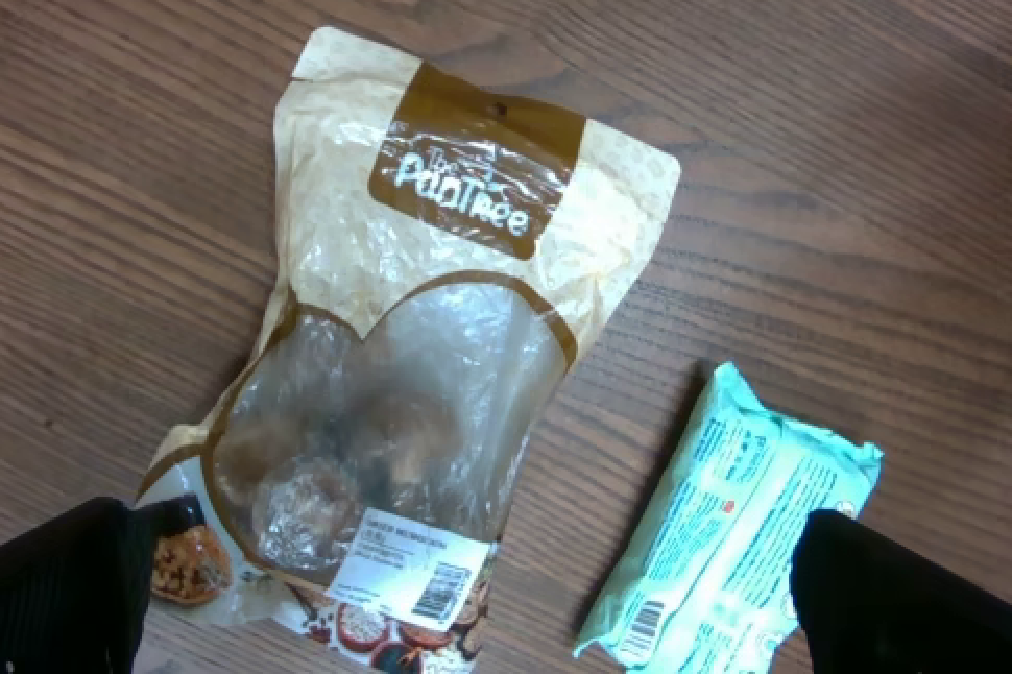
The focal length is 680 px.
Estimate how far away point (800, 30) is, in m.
0.283
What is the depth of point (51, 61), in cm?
25.9
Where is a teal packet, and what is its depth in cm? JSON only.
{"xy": [693, 614], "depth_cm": 26.3}
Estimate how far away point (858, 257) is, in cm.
28.6
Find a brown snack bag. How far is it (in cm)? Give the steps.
Pixel: (474, 205)
Edge pixels: (304, 632), (495, 96)
Apparent span = sqrt((495 - 304)^2 + (632 - 96)^2) = 569 px
Actual span ≈ 20.8 cm
Distance = focal length * actual span / apparent span = 680 * 20.8 / 569 = 24.9 cm
